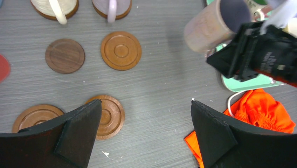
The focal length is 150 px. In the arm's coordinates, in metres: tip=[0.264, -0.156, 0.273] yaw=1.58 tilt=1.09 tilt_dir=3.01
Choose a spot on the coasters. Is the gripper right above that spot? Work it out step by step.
Coasters: at (121, 51)
Spot straight below the gripper: (121, 110)
Offset right in the image ≈ -0.007 m
Offset up in the image ≈ 0.158 m
Image right, in the arm's axes = (cos(yaw), sin(yaw)) = (cos(1.58), sin(1.58)) = (-0.009, 1.000)
Image up, in the arm's axes = (-sin(yaw), cos(yaw)) = (-1.000, -0.009)
Move = offset right × image right + offset up × image up = -0.007 × (-0.009, 1.000) + 0.158 × (-1.000, -0.009) = (-0.158, -0.008) m
Goal = tip + move = (0.264, -0.156) + (-0.158, -0.008) = (0.106, -0.164) m
Length of the move = √((-0.158)² + (-0.008)²) = 0.158 m
Lined up (within 0.02 m)? 0.158 ≥ 0.02, so no
